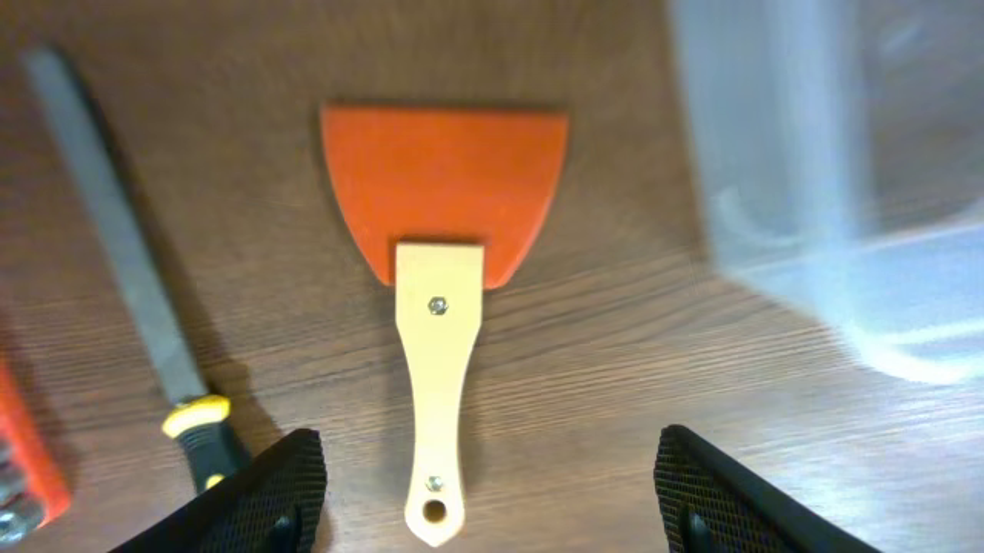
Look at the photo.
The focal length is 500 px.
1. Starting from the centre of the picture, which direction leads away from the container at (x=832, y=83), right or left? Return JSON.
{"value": "left"}
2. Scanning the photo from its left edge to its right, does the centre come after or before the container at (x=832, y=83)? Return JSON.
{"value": "before"}
